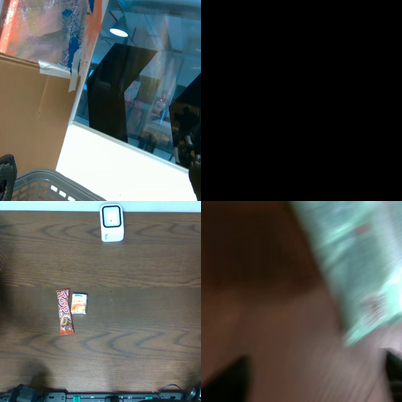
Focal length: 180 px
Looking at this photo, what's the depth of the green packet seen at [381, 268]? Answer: 14.2 centimetres
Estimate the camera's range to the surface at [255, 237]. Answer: 15.4 centimetres
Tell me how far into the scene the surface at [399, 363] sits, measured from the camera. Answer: 7.3 centimetres
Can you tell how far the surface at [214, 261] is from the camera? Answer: 16.1 centimetres
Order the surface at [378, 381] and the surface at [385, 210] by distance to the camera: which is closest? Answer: The surface at [385, 210]
